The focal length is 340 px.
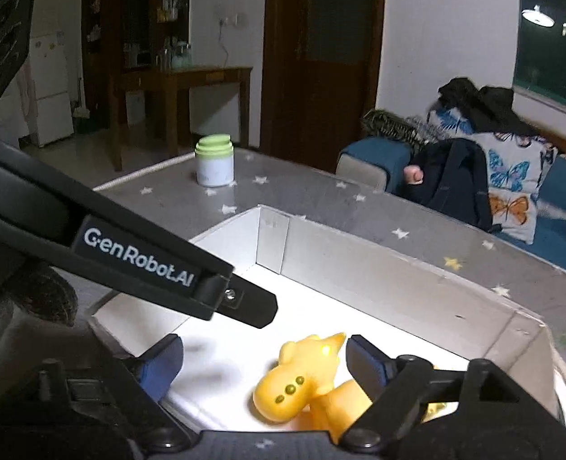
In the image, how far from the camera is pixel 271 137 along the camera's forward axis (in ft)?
8.156

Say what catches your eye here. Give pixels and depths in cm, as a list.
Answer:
- orange toy (340,406): 16.8 cm
- box (377,262): 27.1 cm
- yellow toy (300,381): 18.5 cm

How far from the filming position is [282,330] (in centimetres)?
27.1

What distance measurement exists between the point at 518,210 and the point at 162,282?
5.099 feet

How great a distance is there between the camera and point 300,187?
0.556 m

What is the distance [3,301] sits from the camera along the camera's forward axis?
84mm

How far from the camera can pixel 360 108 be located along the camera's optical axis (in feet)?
6.891

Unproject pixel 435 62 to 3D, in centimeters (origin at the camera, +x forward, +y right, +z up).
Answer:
(158.4, 86.2, 95.7)

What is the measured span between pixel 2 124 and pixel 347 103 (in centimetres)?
396.3

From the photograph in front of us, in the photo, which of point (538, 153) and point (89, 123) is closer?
point (538, 153)

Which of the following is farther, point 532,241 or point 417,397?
point 532,241

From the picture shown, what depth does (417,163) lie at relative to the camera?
1.186 metres

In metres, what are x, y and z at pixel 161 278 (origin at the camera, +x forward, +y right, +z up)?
(0.084, -0.032, -0.013)

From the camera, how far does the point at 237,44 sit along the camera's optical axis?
2.278 metres

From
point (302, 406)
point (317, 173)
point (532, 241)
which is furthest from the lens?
point (532, 241)

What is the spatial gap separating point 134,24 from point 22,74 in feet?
4.992

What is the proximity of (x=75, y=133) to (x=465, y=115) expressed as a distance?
422.1 centimetres

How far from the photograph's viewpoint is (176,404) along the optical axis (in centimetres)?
13.4
